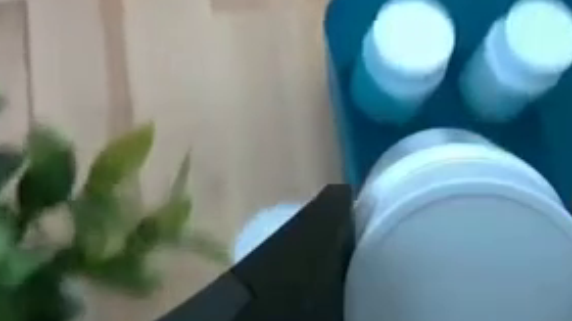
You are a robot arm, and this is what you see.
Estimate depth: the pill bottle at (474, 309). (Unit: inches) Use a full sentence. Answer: The camera is separated from the pill bottle at (474, 309) by 3.3 inches.
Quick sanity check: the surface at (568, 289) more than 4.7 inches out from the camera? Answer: no
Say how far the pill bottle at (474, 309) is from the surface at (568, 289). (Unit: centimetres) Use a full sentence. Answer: The straight-line distance between the pill bottle at (474, 309) and the surface at (568, 289) is 1.2 centimetres.
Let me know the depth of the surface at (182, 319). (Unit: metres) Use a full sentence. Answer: The surface at (182, 319) appears at a camera distance of 0.068 metres.
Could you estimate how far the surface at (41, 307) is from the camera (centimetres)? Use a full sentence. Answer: From where the picture was taken, the surface at (41, 307) is about 22.7 centimetres away.
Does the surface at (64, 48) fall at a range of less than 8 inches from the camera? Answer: no
